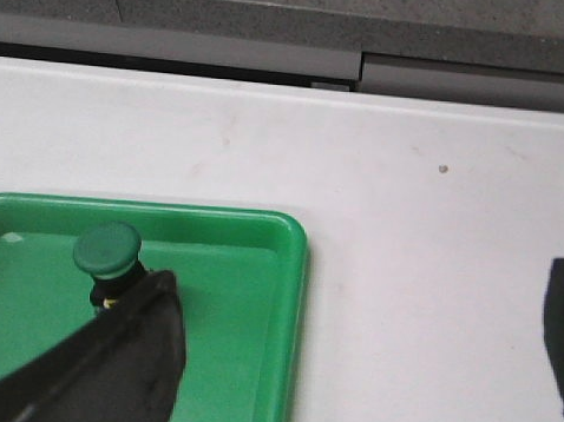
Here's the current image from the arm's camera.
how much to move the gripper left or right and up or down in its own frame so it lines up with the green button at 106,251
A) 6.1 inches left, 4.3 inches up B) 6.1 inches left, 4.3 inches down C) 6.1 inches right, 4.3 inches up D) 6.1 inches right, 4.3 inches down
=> B
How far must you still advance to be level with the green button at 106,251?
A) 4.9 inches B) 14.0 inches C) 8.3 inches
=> C
